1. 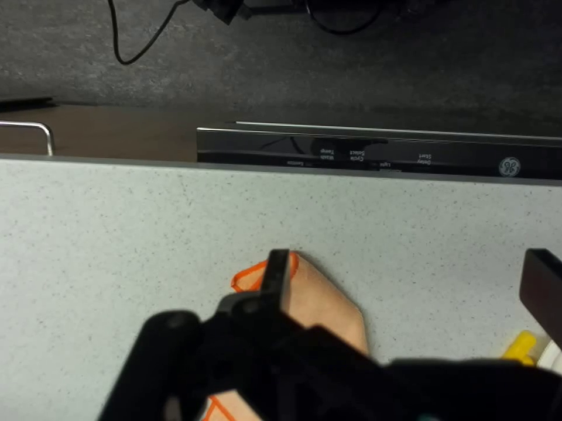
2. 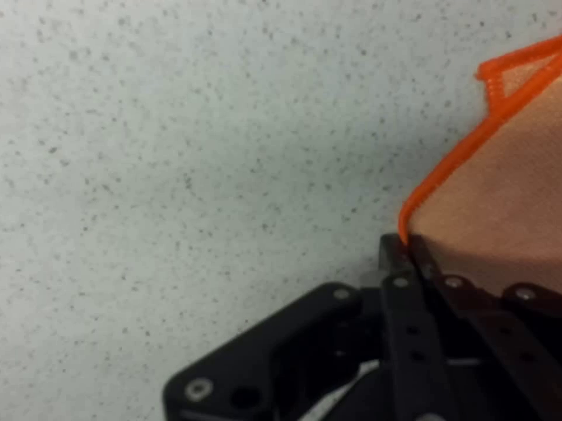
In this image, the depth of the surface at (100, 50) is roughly 15.1 cm.
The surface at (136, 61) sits 15.1 cm from the camera.
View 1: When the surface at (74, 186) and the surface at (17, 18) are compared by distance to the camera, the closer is the surface at (74, 186).
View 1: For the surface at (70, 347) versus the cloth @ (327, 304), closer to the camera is the cloth @ (327, 304).
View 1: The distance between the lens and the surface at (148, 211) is 40.3 cm.
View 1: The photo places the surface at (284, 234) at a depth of 39.4 cm.
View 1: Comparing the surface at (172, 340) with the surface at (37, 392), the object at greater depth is the surface at (37, 392).
